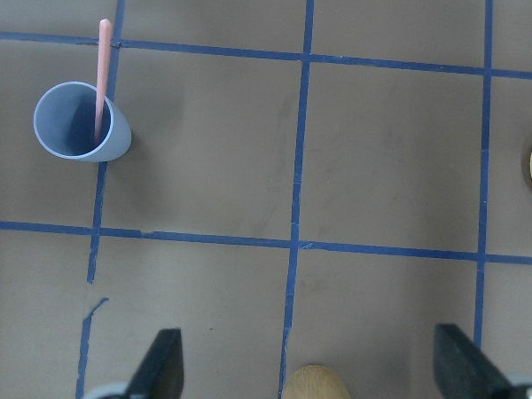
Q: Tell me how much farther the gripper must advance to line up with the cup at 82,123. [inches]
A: around 13.4 in
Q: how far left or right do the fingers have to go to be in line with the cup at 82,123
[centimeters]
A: 24.3 cm to the left
